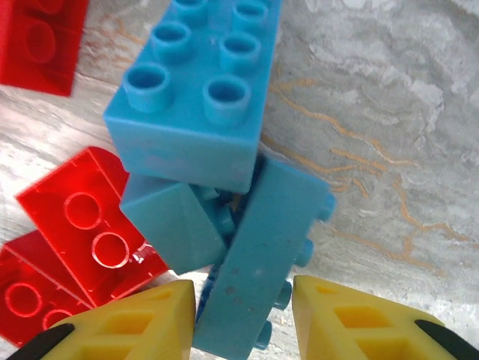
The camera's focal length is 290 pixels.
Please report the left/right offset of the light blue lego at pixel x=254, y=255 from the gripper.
Right: 0.3 centimeters.
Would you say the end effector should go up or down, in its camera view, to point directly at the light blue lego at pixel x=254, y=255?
Up.
